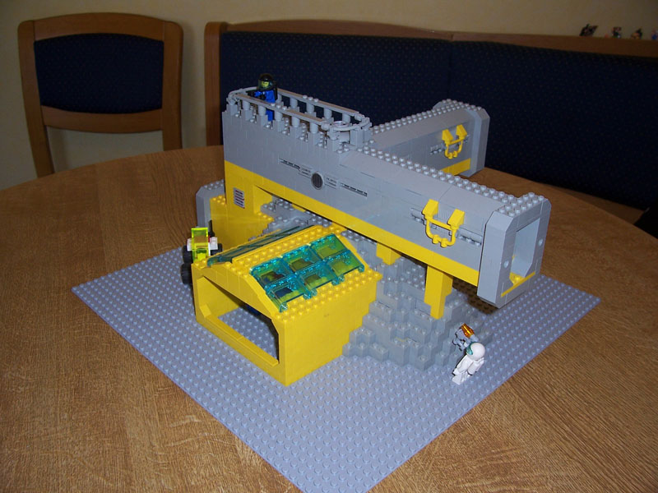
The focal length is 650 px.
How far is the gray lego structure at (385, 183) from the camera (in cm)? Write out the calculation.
Opposite edges: (229, 92), (544, 250)
Real size ≈ 33.7 cm
Size in the image = sqrt((544 - 229)^2 + (250 - 92)^2) = 352 px
Depth = focal length * real size / size in the image = 650 * 33.7 / 352 = 62.2 cm
